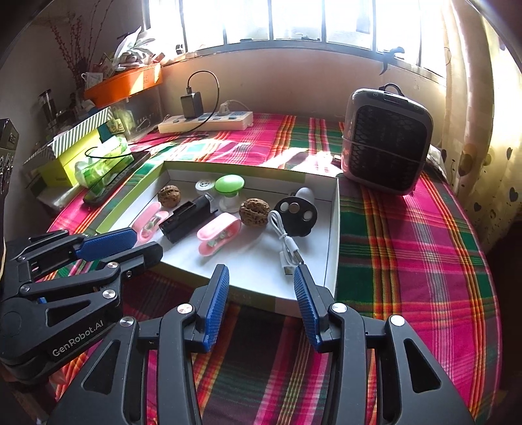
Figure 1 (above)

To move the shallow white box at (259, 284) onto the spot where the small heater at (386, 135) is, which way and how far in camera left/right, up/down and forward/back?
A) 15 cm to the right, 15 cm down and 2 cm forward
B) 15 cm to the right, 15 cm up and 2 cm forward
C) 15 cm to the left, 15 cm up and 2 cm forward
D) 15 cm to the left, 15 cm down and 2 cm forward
B) 15 cm to the right, 15 cm up and 2 cm forward
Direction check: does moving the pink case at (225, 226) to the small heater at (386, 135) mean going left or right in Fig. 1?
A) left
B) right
B) right
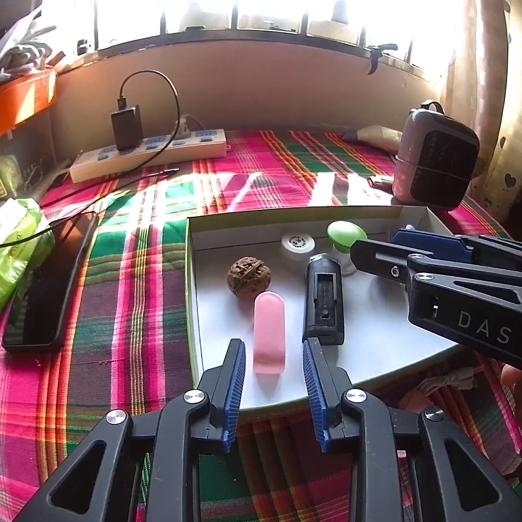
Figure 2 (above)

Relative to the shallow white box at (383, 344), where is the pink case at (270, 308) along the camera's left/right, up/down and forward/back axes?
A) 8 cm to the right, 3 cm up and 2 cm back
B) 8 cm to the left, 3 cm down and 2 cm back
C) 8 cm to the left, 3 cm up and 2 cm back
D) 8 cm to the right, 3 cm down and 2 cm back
C) 8 cm to the left, 3 cm up and 2 cm back
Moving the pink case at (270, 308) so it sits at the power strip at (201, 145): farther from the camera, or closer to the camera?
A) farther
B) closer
A) farther
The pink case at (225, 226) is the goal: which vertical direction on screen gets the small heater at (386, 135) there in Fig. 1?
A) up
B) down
B) down
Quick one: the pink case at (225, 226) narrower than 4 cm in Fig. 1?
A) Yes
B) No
A) Yes
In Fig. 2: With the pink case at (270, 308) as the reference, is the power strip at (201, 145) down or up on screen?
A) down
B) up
B) up
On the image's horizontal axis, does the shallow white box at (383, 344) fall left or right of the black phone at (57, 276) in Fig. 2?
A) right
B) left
A) right
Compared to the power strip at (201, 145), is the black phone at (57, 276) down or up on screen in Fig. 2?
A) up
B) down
B) down
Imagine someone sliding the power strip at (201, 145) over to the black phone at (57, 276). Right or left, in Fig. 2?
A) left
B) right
A) left
